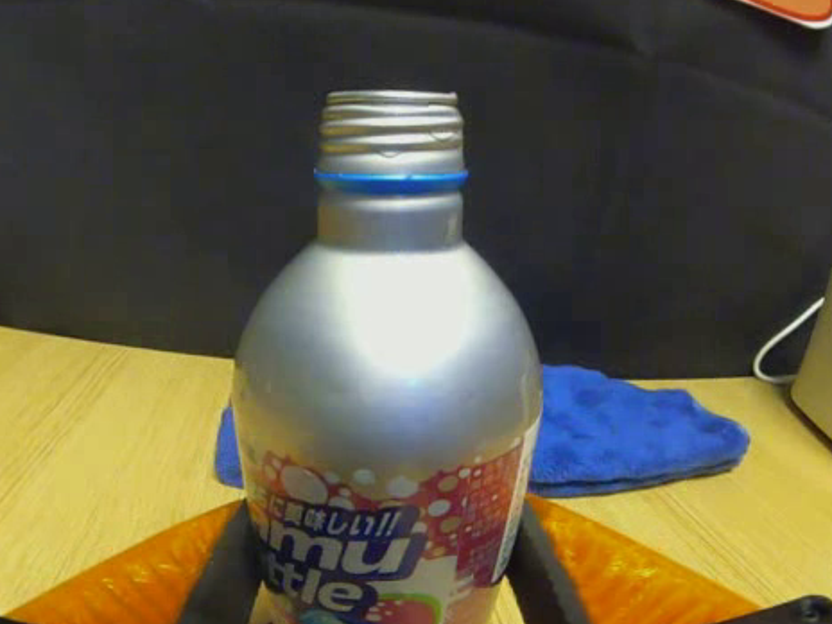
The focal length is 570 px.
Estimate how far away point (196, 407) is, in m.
0.34
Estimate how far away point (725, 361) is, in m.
0.46
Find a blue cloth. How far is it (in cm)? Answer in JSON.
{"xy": [630, 440], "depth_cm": 29.8}
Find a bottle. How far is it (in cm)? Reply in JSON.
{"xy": [382, 398], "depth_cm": 8.8}
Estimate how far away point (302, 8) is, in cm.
33.0
